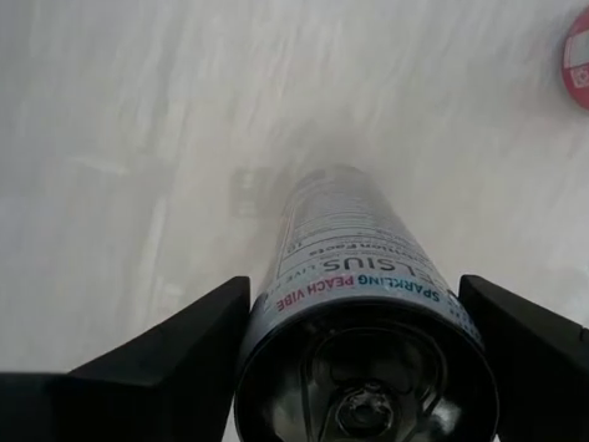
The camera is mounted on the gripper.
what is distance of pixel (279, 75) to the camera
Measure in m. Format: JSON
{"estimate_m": 0.231}
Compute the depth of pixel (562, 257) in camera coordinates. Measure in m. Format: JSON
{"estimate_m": 0.250}
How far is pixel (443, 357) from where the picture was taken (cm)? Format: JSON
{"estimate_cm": 7.5}
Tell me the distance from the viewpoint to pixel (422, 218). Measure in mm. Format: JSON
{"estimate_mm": 246}
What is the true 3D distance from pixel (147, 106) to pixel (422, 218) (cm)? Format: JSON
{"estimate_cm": 17.6}
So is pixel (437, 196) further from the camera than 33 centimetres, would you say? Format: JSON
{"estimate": false}
